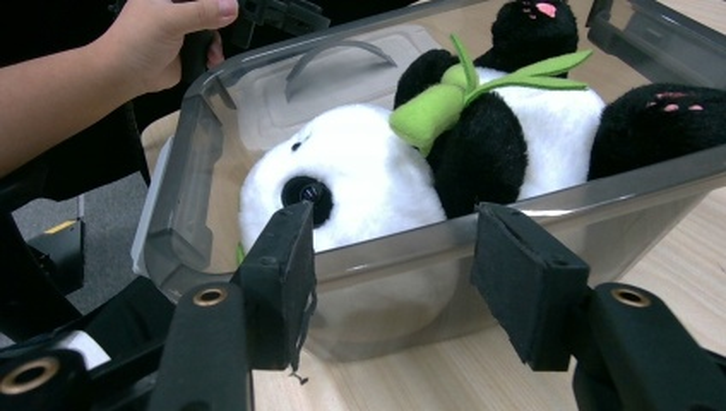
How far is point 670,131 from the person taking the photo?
15.0 centimetres

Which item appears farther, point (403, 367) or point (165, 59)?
point (165, 59)

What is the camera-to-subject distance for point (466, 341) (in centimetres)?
21.5

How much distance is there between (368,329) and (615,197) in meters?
0.120

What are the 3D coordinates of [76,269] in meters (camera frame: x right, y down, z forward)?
(-0.872, 0.197, 1.124)

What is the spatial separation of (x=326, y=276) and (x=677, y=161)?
137mm

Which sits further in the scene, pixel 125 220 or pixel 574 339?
pixel 125 220

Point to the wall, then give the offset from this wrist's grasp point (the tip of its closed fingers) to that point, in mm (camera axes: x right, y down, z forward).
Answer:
(632, 184), offset (91, -14, 24)

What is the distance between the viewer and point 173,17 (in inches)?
11.46

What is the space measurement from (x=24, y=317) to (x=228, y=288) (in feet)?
1.305

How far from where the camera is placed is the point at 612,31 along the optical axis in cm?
21.7

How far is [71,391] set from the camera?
0.052 m

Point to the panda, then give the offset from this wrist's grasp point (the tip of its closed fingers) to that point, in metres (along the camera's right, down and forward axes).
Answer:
(368,180), offset (-0.006, -0.018, 0.061)

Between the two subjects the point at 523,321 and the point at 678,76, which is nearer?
the point at 523,321

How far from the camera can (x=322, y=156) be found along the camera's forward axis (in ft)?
0.591

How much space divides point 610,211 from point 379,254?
80mm

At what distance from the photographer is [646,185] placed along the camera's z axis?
0.441 ft

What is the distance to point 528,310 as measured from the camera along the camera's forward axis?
0.074 meters

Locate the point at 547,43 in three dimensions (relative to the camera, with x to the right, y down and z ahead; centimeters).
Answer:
(9.4, -8.3, 18.9)
